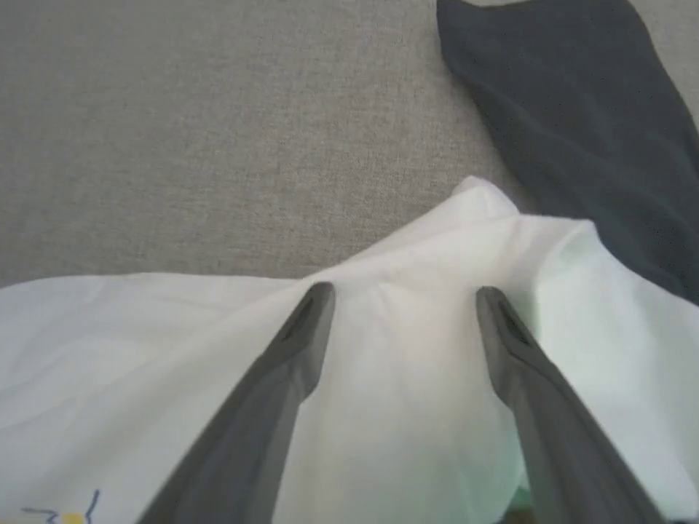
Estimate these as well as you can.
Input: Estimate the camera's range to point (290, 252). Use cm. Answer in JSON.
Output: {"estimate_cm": 14}
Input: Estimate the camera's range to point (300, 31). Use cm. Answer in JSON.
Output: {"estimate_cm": 18}
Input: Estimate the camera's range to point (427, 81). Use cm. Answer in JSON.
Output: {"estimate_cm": 16}
